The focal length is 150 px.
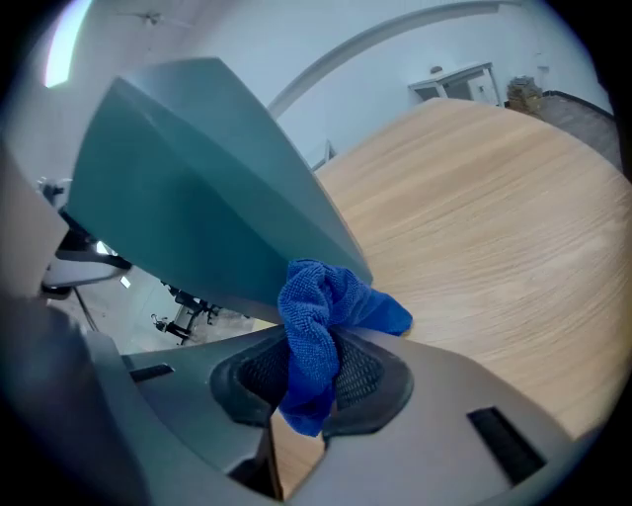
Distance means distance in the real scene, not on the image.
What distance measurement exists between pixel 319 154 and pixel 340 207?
1085 mm

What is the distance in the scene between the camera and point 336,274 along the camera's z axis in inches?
3.81

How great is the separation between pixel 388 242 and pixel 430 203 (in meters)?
0.101

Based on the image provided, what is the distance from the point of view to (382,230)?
240 millimetres

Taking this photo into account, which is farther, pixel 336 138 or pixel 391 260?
pixel 336 138

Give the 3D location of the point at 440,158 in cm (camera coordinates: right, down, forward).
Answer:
(26.7, -19.3, 22.8)

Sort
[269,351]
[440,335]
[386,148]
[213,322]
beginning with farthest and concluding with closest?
[213,322] > [386,148] > [440,335] > [269,351]

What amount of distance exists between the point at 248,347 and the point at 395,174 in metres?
0.390

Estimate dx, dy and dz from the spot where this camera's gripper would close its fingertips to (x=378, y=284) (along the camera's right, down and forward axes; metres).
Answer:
(0.098, -0.006, 0.090)

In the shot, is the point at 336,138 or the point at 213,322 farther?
the point at 213,322

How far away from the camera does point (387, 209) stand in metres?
0.258

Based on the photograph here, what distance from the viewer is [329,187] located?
522 mm

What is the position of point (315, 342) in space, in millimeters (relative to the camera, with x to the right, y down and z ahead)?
(1, 48, 71)

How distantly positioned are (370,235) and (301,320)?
0.712 ft

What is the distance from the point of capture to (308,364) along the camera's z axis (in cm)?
7.0

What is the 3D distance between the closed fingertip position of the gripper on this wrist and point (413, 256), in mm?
171

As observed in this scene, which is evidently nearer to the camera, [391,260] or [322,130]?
[391,260]

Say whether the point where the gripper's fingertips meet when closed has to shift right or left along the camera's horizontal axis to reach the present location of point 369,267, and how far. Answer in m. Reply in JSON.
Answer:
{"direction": "right", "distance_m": 0.093}

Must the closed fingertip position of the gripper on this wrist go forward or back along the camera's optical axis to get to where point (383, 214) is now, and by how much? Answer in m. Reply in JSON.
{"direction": "forward", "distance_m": 0.151}

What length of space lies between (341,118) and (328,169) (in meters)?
1.419

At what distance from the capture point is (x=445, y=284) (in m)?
0.140

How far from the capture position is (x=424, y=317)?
0.456 feet

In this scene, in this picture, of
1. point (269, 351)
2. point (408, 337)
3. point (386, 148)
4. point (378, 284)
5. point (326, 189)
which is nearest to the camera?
point (269, 351)

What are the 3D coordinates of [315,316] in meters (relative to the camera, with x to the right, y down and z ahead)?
(0.001, 0.035, 0.076)

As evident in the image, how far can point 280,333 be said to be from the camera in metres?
0.081

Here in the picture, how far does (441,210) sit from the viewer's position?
7.26 inches

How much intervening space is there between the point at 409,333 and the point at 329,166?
764 mm
